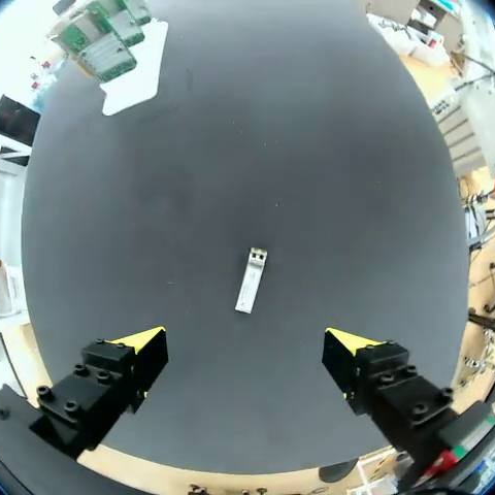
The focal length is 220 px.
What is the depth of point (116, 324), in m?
0.201
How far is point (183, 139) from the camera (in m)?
0.199
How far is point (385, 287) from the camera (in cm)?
17.8
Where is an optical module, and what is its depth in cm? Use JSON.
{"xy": [252, 279], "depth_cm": 18.3}
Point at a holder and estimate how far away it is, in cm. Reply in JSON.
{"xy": [133, 92], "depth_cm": 20.4}
